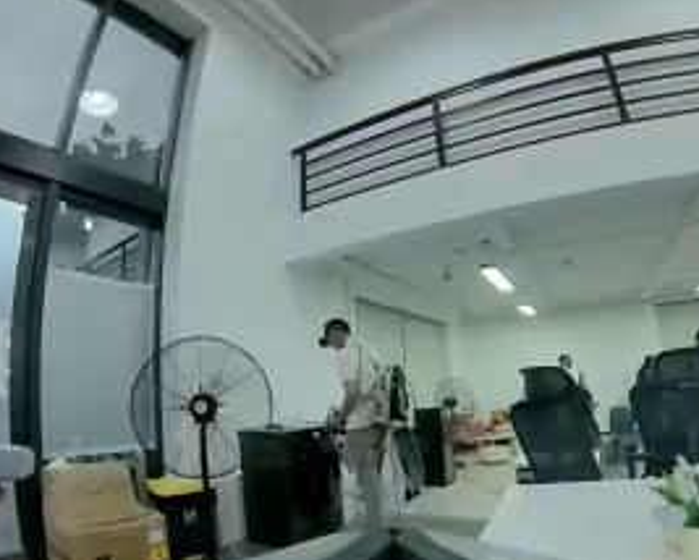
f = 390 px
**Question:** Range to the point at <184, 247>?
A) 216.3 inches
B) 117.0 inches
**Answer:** B) 117.0 inches

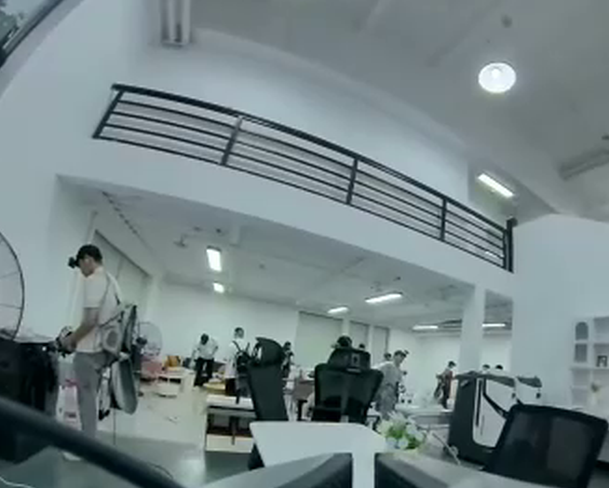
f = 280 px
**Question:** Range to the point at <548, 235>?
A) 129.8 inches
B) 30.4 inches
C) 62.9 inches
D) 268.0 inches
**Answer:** A) 129.8 inches

